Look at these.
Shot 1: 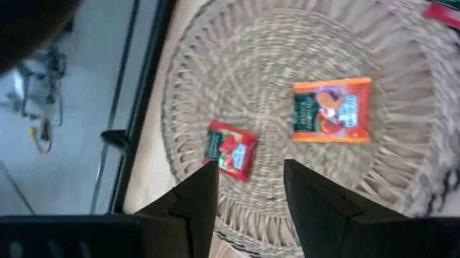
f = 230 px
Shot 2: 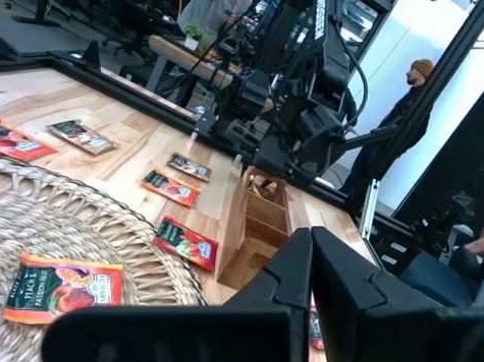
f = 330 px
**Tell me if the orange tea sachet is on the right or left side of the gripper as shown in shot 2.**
Left.

